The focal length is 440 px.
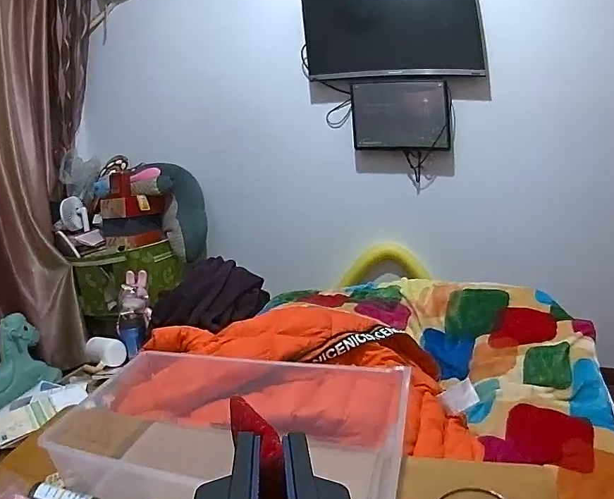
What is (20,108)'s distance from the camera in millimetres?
1713

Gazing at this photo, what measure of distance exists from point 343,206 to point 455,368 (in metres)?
1.156

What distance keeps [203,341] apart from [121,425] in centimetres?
26.1

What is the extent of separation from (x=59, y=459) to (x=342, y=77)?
175.0 cm

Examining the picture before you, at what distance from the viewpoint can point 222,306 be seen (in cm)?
117.3

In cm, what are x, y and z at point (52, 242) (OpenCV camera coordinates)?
(-122.4, -8.2, 187.2)

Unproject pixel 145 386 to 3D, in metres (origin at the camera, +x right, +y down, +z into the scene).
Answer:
(-0.159, 0.132, 0.393)

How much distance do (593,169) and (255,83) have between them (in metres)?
1.505

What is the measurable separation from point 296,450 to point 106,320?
2036 millimetres

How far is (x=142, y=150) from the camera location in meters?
2.154

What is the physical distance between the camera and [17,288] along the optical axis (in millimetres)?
1707

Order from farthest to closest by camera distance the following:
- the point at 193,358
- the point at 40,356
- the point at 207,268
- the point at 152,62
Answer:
the point at 152,62 → the point at 40,356 → the point at 207,268 → the point at 193,358

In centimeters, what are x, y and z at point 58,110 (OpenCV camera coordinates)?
(-127.9, -81.4, 199.0)

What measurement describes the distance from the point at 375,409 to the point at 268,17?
1930mm

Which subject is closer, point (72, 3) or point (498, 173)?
point (498, 173)

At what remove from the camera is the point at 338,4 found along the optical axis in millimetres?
1660

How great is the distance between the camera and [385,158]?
1.809 metres

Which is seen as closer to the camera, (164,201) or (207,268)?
(207,268)

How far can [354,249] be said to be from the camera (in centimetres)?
193.1

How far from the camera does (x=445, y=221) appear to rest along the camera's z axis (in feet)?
5.840

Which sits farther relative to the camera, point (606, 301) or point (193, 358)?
point (606, 301)

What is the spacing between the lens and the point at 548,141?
1.563 m

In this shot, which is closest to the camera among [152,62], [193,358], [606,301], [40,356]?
[193,358]
